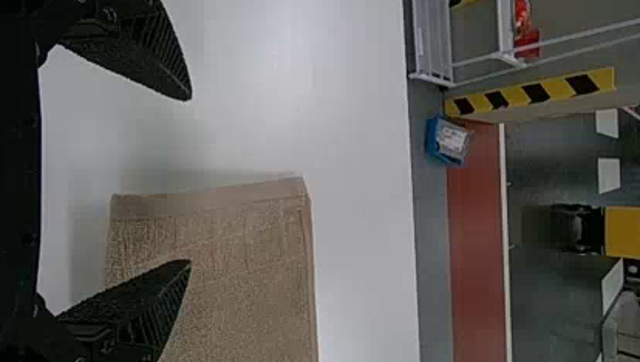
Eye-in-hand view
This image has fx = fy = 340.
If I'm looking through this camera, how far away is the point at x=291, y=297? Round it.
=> Close to 12 in.
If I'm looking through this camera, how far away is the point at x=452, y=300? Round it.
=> Close to 88 in.
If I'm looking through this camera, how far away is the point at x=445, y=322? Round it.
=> Close to 82 in.
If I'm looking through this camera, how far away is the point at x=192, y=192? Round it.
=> Close to 10 in.
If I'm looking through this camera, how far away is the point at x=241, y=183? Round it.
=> Close to 11 in.
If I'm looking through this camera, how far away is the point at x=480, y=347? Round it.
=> Close to 98 in.
